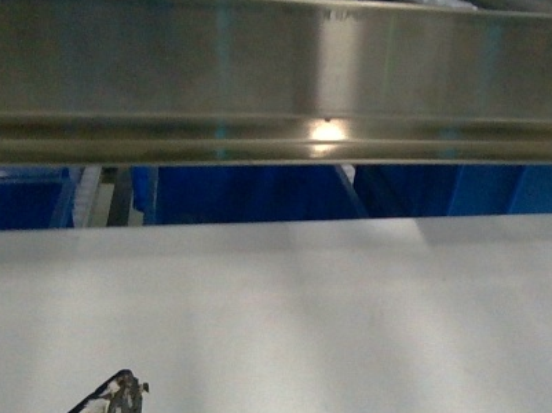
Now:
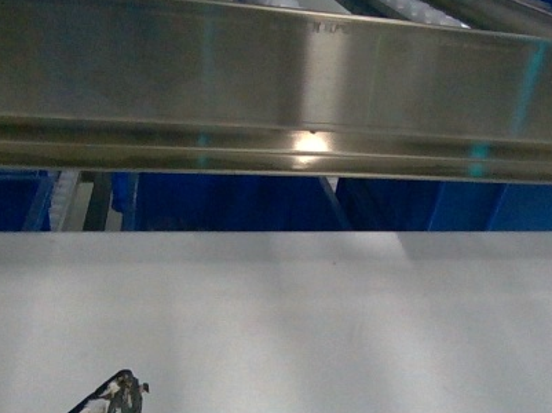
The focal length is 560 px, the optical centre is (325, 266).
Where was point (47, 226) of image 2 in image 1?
[71, 223]
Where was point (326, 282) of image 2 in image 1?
[346, 270]
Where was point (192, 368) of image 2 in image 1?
[215, 357]
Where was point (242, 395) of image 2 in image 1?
[266, 383]
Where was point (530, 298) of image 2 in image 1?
[551, 280]
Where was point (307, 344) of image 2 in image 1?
[328, 332]
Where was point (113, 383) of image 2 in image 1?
on the gripper
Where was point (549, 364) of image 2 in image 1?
out of view
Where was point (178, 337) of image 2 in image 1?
[201, 328]
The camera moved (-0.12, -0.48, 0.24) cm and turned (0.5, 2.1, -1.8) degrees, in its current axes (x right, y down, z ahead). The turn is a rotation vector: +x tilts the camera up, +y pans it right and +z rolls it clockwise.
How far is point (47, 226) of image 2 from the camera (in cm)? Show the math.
Same point in image 1: (71, 223)
Lens distortion: small
Corrected for the turn = (71, 223) rotated by (-0.5, -2.1, 1.8) degrees = (47, 219)
Disparity in y = 219 - 226 = -7 px, too small to triangulate
Depth ~ 82.5 cm
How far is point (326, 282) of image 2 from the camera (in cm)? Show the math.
Same point in image 1: (346, 270)
Lens distortion: small
Corrected for the turn = (346, 270) rotated by (-0.5, -2.1, 1.8) degrees = (325, 275)
Disparity in y = 275 - 282 = -7 px, too small to triangulate
Depth ~ 40.8 cm
